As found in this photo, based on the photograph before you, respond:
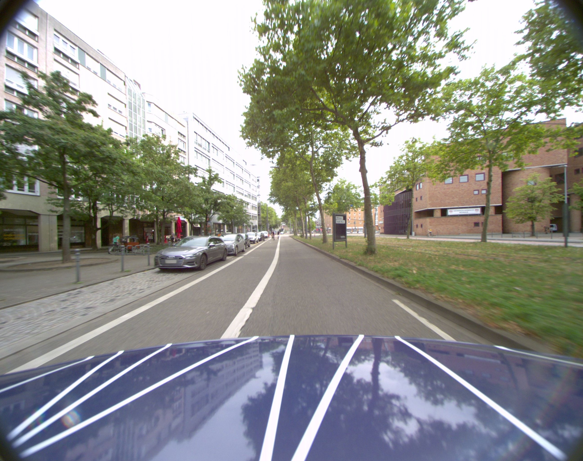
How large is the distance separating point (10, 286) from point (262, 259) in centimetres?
940

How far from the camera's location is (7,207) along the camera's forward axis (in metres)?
15.3

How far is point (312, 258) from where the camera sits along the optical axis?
11.9m

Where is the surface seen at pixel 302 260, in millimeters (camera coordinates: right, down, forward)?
(548, 1556, 11513)

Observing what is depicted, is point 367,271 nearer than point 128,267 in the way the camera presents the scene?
Yes

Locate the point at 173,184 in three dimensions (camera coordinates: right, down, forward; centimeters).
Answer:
(-1084, -432, 1856)

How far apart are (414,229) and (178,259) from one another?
57140mm

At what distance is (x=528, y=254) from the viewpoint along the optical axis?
11.3m

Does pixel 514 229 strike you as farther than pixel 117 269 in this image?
Yes

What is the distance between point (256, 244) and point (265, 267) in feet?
58.4

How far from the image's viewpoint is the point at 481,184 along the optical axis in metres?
41.4

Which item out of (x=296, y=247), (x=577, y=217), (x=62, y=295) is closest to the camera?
(x=62, y=295)

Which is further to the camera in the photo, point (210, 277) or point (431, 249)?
point (431, 249)

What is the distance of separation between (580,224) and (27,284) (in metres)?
80.8

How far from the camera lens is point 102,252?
16413 millimetres

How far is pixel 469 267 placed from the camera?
7181 mm

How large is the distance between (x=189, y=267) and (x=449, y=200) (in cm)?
5247

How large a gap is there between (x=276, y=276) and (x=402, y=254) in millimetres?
7769

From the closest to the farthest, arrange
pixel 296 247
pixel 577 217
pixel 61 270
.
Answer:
pixel 61 270 → pixel 296 247 → pixel 577 217

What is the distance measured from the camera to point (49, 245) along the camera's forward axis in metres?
17.6

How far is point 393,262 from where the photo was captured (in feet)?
27.8

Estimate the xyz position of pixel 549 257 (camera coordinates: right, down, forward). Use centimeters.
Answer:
(1208, 118, 964)

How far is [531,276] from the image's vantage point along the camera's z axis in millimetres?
6109
